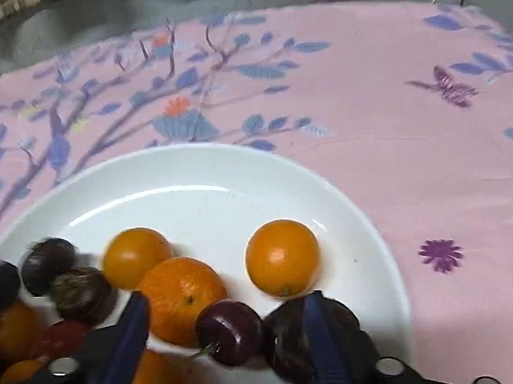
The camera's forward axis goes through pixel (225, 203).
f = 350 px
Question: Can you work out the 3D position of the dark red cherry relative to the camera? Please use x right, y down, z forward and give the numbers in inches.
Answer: (0.0, 1.8, 5.1)

